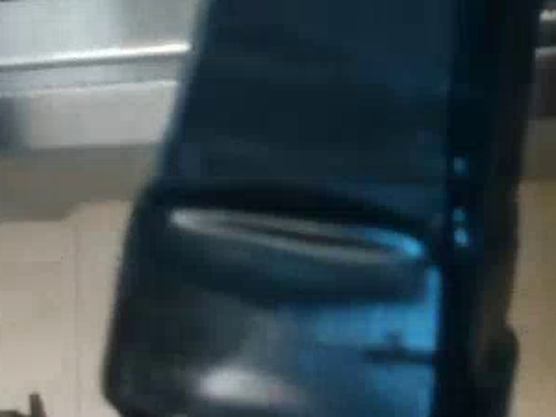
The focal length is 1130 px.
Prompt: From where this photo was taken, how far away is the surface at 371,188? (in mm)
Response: roughly 76 mm

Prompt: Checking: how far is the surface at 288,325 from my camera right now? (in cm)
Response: roughly 7.6 cm

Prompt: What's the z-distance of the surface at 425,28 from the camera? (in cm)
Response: roughly 8.0 cm

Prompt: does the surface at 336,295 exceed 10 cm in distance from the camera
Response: no

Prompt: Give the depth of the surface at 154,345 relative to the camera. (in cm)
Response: roughly 8.0 cm

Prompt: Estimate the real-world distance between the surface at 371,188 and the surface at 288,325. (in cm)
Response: roughly 1.1 cm

